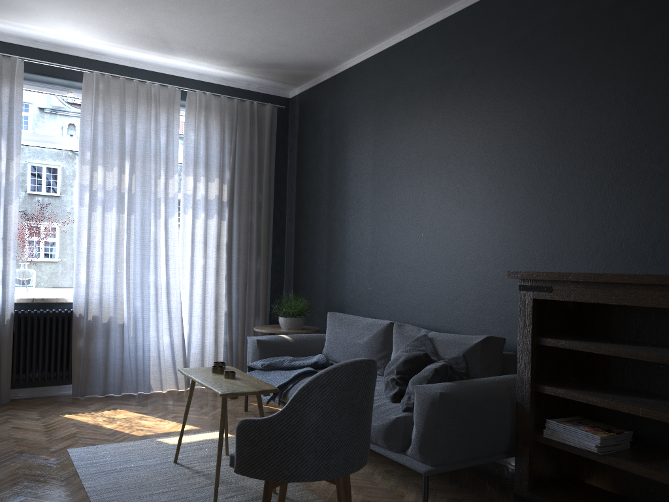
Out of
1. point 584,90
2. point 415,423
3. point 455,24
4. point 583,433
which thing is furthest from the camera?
point 455,24

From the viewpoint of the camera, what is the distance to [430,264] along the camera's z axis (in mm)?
4146

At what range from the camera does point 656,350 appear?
2.50 meters

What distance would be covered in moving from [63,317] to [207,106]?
2300 mm

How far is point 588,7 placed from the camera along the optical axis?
312 cm

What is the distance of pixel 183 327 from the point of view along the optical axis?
211 inches

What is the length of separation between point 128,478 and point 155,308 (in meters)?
2.30

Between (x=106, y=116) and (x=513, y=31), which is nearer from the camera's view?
(x=513, y=31)

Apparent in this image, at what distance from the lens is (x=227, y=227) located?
5.60 meters

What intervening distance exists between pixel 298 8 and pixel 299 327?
2.56 m

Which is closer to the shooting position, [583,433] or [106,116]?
[583,433]

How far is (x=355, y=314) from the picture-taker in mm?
4952

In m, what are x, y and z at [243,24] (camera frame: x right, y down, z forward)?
(-0.70, -1.80, 4.43)

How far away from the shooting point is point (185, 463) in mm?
3348

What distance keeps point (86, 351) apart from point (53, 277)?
0.79 meters

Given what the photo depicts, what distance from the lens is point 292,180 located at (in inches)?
238

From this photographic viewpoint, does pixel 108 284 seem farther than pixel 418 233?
Yes

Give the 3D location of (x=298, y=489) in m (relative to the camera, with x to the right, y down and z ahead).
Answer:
(-0.18, 1.19, 3.00)

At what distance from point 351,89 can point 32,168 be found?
9.47ft

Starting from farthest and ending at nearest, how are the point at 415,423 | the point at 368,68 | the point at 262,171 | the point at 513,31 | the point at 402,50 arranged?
the point at 262,171 > the point at 368,68 > the point at 402,50 > the point at 513,31 > the point at 415,423

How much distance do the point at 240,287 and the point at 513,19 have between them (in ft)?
11.1

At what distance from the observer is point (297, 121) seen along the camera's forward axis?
5.98 metres

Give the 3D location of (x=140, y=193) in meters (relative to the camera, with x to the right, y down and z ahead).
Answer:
(-1.74, -0.59, 5.18)
